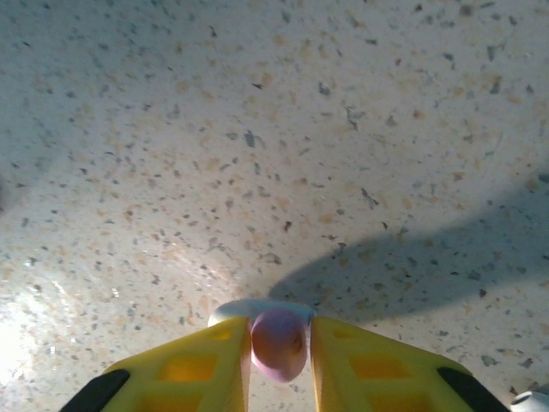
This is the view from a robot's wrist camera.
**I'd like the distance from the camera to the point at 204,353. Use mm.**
71

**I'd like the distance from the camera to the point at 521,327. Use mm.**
95

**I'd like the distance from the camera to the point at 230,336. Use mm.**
78

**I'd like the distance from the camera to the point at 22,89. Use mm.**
121

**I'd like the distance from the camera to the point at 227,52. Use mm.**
102

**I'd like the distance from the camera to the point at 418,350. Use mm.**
70

